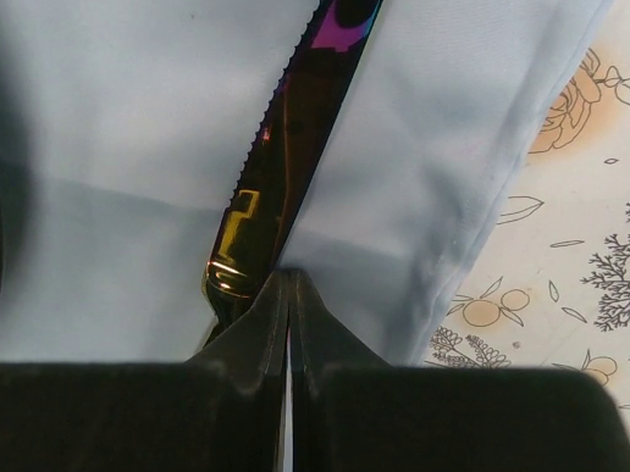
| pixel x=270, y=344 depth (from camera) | 3.5 in |
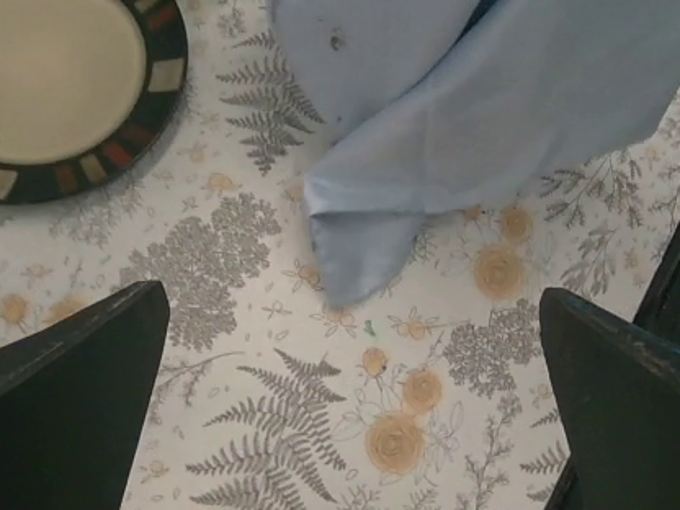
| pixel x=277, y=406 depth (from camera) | 17.6 in |
